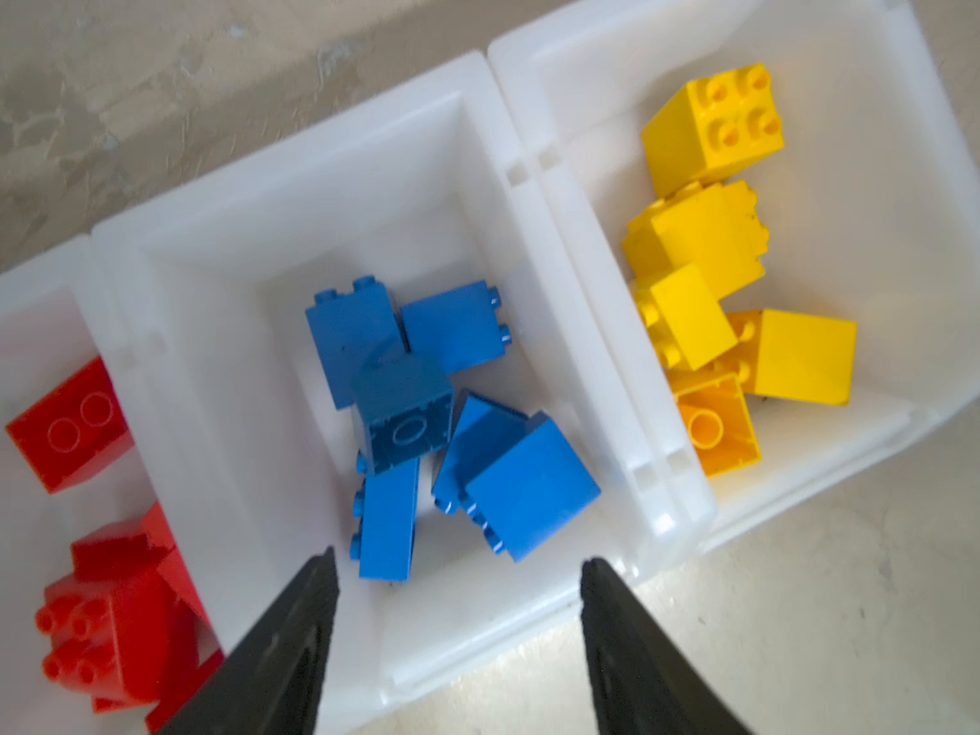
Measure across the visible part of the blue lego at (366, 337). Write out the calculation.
Actual size ~ 3.2 cm
Opposite edges: (318, 354), (399, 327)
Apparent size = sqrt((399 - 318)**2 + (354 - 327)**2) = 85 px
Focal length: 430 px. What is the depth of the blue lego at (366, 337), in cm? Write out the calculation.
Depth = focal length * actual size / apparent size = 430 * 3.2 / 85 = 16.2 cm
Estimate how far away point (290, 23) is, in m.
0.201
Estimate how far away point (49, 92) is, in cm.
19.9
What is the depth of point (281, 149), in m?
0.120
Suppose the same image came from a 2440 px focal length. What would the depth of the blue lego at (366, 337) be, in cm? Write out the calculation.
Depth = focal length * actual size / apparent size = 2440 * 3.2 / 85 = 91.9 cm
